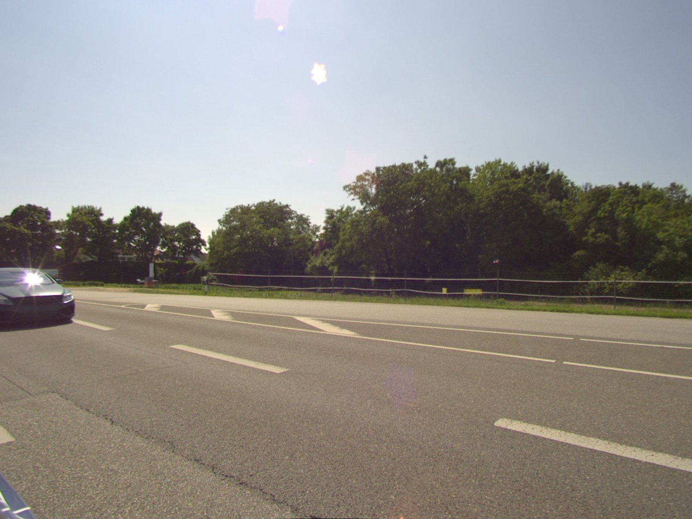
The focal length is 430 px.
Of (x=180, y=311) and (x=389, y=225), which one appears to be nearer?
(x=180, y=311)

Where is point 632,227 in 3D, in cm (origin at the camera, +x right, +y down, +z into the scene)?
(2484, -270, 3852)

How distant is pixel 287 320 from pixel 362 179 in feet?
134

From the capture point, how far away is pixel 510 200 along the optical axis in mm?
44022

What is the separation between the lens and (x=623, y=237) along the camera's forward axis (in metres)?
38.5

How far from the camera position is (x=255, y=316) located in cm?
1222

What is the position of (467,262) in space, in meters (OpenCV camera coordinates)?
(13.39, 0.30, 48.37)

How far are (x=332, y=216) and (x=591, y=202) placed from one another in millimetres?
29212

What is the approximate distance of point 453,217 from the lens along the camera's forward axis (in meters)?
51.4

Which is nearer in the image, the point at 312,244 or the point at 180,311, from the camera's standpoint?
the point at 180,311

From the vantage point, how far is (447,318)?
12059 millimetres

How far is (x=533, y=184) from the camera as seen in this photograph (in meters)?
52.8

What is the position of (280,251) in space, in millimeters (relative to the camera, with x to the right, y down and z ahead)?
(-10506, -1266, 68632)

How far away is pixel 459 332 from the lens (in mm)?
9070

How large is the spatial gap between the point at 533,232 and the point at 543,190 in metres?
11.2

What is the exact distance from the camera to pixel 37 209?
71.5m

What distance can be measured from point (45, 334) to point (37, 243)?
235 ft

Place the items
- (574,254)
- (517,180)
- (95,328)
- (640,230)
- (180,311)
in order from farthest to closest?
(517,180), (574,254), (640,230), (180,311), (95,328)

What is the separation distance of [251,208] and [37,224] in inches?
1368

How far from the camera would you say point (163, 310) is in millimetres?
14187

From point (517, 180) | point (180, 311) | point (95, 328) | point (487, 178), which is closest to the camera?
point (95, 328)

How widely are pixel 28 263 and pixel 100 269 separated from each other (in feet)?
42.7

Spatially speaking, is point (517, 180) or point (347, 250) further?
point (347, 250)
